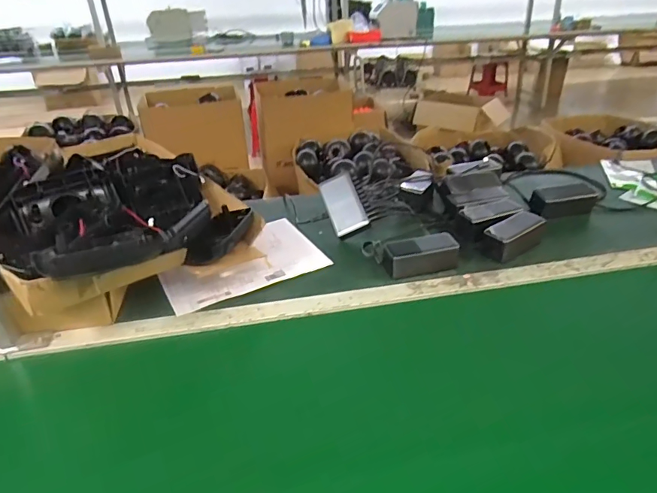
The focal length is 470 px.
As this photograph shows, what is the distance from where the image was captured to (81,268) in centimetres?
59.9

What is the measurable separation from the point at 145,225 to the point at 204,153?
69.17 inches

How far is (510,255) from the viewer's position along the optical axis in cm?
82.6

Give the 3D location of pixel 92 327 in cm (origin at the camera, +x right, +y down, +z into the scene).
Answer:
(-36.5, 12.5, 72.2)

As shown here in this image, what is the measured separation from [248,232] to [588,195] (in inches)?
27.46

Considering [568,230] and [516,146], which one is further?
[516,146]

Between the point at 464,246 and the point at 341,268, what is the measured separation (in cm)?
24.3

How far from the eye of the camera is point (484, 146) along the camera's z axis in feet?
6.606

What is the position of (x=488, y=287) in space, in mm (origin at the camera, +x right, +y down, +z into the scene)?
(267, 69, 782)

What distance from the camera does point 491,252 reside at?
0.859 m

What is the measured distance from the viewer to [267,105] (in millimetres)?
2406

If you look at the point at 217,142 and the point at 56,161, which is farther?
the point at 217,142

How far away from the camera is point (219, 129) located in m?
2.340

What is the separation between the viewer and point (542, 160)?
2.010m

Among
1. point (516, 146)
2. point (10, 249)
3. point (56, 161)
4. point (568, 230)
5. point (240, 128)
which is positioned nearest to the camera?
point (10, 249)

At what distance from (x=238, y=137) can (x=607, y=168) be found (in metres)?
1.689

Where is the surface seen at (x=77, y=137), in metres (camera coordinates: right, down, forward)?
(-1.130, -0.492, 2.098)

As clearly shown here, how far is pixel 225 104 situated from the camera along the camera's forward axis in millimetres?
2302

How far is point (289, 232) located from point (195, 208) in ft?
0.800

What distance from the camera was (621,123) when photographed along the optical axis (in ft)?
6.942

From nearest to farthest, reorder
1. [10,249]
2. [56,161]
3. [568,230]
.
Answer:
[10,249]
[56,161]
[568,230]

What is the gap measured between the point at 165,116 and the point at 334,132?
0.852m

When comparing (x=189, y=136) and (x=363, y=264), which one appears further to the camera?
(x=189, y=136)
